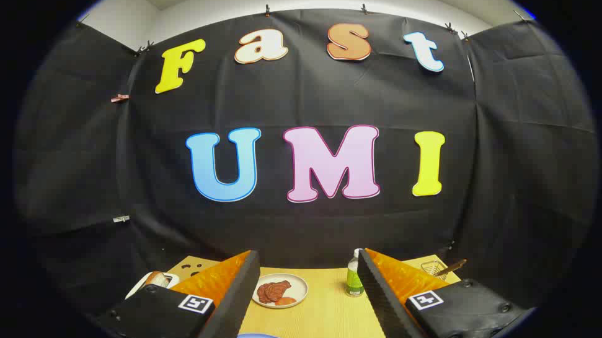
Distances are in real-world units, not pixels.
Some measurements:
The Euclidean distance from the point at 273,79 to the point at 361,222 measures 72.0 centimeters.
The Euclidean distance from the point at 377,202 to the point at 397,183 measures 11.6 centimeters.
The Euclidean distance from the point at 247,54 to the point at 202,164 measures 56.1 centimeters.
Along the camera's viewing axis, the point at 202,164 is 75.4 centimeters out.
